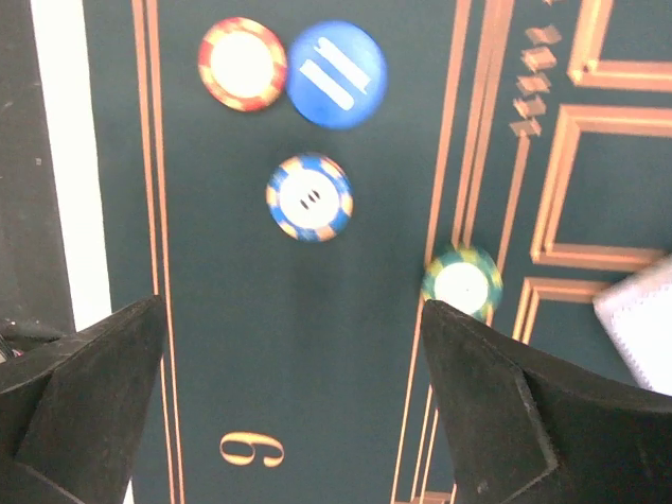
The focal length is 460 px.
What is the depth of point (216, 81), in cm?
22.0
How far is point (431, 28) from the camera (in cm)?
21.8
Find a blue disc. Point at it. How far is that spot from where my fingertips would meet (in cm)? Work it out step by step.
Where the fingertips would meet: at (291, 310), depth ≈ 14.9 cm
Blue disc: at (336, 80), depth ≈ 22.6 cm
Forward = object depth - fingertip depth = 22.6 - 14.9 = 7.7 cm
Right of the fingertips ≈ 2.1 cm
Down from the fingertips ≈ -10.3 cm
Distance = √(forward² + right² + down²) = √(7.7² + 2.1² + (-10.3)²) = 13.0 cm
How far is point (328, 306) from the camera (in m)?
0.27
